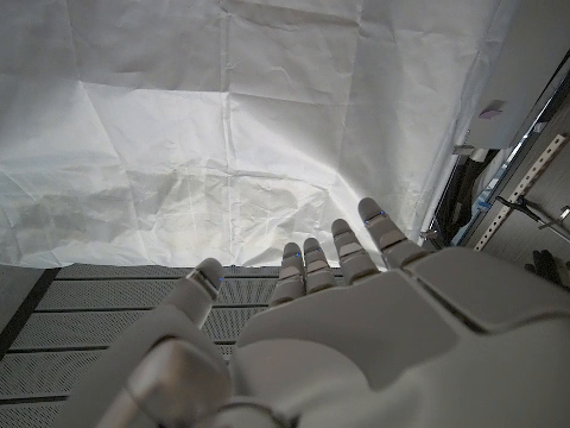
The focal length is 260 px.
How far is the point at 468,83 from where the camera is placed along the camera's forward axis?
1.741 feet

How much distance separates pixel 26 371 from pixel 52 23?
1410 millimetres

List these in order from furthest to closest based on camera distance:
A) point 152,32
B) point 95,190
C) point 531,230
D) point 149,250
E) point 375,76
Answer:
point 531,230
point 149,250
point 95,190
point 375,76
point 152,32

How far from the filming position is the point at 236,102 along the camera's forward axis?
0.476 m

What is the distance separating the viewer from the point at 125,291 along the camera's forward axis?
147.4 centimetres

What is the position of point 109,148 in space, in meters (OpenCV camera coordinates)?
(-0.361, -0.124, 0.532)

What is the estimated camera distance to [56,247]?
26.29 inches

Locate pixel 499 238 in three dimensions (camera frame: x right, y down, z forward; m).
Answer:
(1.236, 0.132, 1.578)

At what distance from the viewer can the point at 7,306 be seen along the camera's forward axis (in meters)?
1.273

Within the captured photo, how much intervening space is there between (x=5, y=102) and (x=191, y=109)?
32.4 cm

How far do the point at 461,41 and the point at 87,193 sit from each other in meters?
0.826

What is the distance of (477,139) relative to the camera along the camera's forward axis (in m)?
1.479

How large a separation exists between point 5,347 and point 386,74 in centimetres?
185.0

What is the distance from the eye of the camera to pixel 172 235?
2.262 feet

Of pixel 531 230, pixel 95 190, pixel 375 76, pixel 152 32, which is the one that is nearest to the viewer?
pixel 152 32

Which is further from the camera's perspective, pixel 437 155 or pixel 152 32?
pixel 437 155

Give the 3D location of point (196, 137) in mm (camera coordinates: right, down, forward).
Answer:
(-177, -140, 523)

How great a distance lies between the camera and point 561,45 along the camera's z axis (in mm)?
1200

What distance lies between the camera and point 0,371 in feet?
3.649

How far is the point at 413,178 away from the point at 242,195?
0.406m

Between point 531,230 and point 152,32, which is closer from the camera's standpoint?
point 152,32

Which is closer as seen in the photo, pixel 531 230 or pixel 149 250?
pixel 149 250

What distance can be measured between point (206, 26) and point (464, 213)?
6.397 feet
